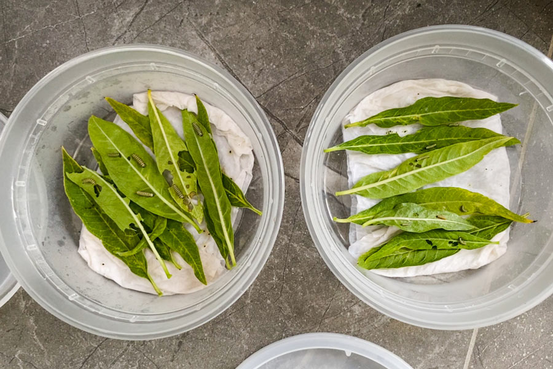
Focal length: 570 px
(1) How wide is the damp paper towel at (206, 244), so I know how far to open the claw?
Solution: 9.3 cm
(2) How wide is the long narrow leaf at (424, 170), so I know how far to open the claw?
Solution: 1.7 cm
(3) Sanity check: how long is the long narrow leaf at (424, 170) really?
Solution: 10.4 cm
